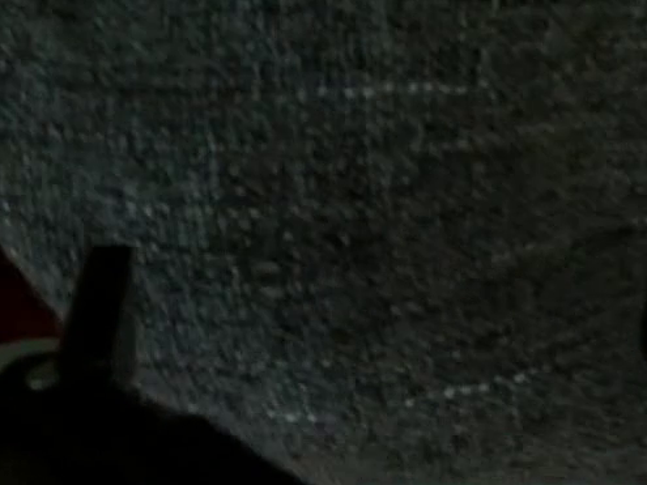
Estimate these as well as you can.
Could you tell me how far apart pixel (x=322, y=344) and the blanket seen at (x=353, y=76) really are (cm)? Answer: roughly 6.5 cm
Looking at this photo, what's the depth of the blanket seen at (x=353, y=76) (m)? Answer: Roughly 0.213 m from the viewpoint.
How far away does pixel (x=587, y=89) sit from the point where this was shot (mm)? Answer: Close to 244 mm.
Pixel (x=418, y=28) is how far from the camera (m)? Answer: Maybe 0.214 m.
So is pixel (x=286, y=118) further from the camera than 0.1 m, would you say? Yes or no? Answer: Yes
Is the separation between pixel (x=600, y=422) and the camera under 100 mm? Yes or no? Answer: No
